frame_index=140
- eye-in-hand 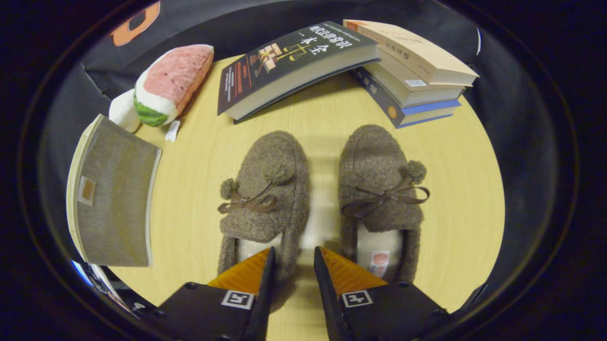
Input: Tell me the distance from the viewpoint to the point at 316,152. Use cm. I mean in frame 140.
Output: 23.5 centimetres
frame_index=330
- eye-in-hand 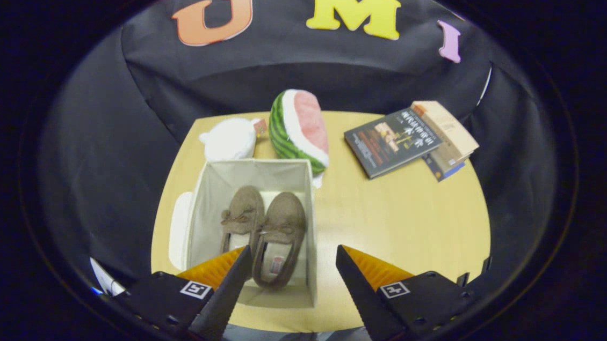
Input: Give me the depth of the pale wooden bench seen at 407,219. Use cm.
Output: 38.6 centimetres
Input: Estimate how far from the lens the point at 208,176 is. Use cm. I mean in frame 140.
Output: 23.2 centimetres
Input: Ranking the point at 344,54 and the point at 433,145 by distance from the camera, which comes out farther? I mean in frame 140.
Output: The point at 433,145
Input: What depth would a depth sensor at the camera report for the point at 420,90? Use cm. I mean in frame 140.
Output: 17.2 centimetres
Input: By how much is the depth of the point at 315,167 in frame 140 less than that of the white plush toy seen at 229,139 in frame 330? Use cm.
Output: 17.9 centimetres
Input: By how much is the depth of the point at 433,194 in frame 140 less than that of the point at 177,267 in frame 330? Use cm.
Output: 9.3 centimetres
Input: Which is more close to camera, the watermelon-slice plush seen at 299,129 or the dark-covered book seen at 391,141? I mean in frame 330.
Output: The watermelon-slice plush
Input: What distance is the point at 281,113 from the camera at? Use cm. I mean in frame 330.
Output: 40.7 centimetres
